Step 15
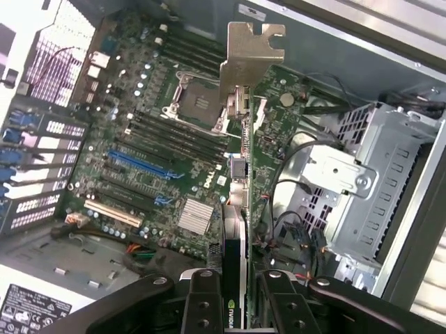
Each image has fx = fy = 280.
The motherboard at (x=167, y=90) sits 403 millimetres from the camera.
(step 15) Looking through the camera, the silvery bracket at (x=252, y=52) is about 114 millimetres away.
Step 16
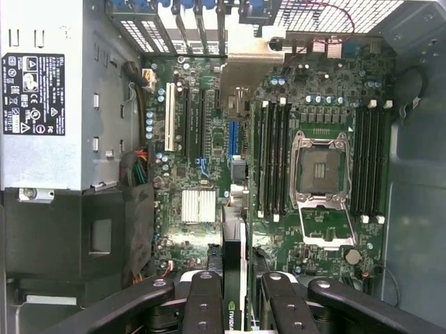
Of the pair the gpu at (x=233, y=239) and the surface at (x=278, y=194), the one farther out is the surface at (x=278, y=194).
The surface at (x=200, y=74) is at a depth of 358 millimetres.
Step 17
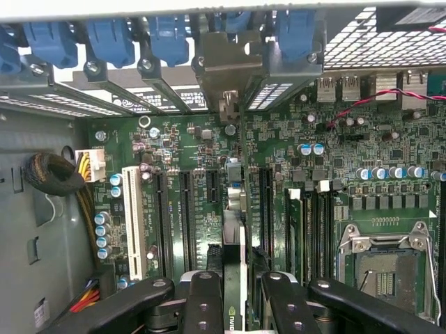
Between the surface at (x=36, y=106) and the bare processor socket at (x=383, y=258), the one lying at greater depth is the bare processor socket at (x=383, y=258).
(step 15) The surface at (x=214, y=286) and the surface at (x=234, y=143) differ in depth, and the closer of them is the surface at (x=214, y=286).
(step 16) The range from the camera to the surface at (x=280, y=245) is 369 millimetres.
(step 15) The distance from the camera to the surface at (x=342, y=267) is 335 millimetres.
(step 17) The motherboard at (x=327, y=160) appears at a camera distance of 213 millimetres.
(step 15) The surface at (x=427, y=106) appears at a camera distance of 297 millimetres.
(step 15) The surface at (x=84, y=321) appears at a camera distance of 74 millimetres.
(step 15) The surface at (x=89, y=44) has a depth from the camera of 363 millimetres.
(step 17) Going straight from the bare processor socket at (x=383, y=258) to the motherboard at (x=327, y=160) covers 92 millimetres.
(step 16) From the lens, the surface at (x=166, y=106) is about 347 millimetres away.
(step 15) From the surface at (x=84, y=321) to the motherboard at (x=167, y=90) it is 367 millimetres.
